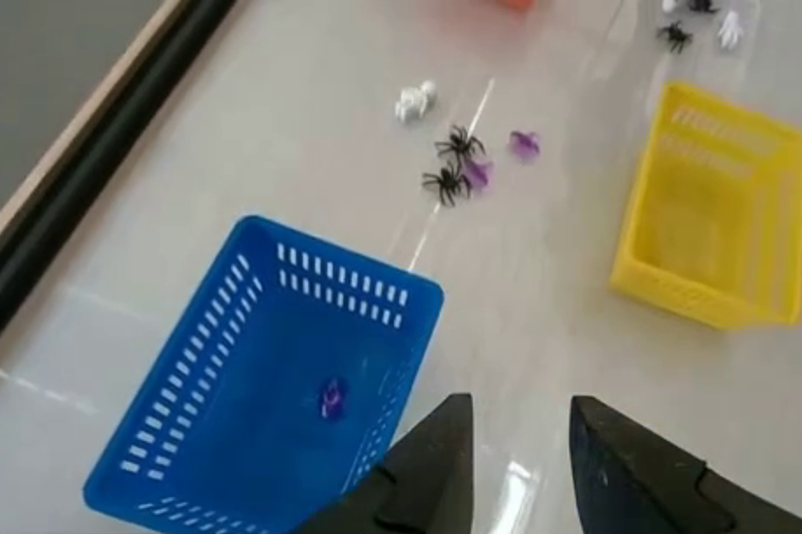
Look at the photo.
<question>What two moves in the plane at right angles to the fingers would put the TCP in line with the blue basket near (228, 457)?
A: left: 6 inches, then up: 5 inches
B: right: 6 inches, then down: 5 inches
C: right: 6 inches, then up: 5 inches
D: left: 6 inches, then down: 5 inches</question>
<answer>D: left: 6 inches, then down: 5 inches</answer>
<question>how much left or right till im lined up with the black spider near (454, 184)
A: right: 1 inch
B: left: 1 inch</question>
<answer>B: left: 1 inch</answer>
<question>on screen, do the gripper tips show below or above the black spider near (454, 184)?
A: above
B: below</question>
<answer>B: below</answer>
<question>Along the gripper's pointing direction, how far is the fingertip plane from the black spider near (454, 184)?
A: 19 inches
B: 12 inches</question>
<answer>B: 12 inches</answer>
